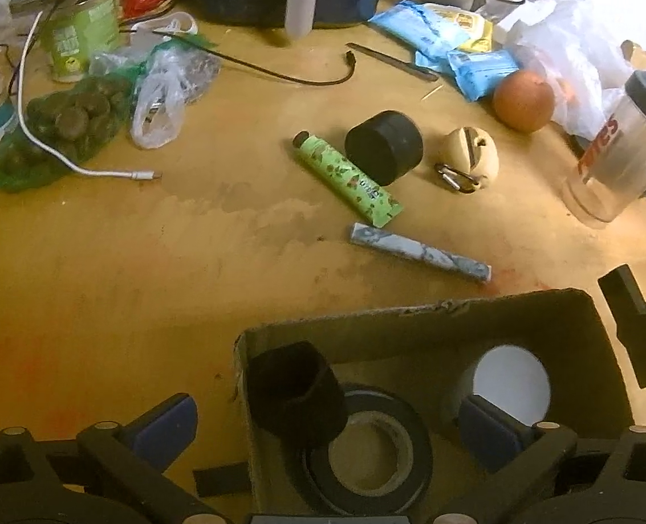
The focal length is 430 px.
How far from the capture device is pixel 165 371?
237mm

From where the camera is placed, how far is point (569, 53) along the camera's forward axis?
0.391 meters

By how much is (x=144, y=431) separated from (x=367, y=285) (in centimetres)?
21.4

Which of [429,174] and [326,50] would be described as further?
[326,50]

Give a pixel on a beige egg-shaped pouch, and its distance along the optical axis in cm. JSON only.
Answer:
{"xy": [472, 154], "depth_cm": 34.0}

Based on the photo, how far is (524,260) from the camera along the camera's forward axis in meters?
0.332

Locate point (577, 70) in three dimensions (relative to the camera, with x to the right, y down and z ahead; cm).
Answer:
(29.1, -23.1, 39.4)

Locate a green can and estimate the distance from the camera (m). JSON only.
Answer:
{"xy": [84, 31], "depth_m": 0.334}

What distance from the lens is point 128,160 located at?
12.63 inches

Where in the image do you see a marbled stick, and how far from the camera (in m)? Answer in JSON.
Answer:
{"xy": [421, 252], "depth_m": 0.303}

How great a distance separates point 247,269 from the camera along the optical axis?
28.4 centimetres

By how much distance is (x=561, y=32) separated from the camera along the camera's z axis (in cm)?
39.6

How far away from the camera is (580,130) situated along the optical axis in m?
0.435

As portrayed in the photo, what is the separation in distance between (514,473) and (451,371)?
0.667 ft

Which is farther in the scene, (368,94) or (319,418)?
(368,94)

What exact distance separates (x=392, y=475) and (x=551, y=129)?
449 millimetres

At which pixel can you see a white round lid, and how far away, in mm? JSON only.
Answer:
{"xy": [512, 379], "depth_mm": 212}

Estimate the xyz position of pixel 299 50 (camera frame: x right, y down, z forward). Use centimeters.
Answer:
(-2.8, -24.6, 45.0)

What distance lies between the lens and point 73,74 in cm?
36.8

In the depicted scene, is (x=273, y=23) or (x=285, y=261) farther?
(x=273, y=23)

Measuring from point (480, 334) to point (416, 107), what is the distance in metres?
0.265

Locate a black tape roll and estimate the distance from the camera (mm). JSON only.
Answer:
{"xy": [372, 458], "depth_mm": 227}

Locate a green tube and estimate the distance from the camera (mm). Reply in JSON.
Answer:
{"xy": [346, 179], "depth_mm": 321}
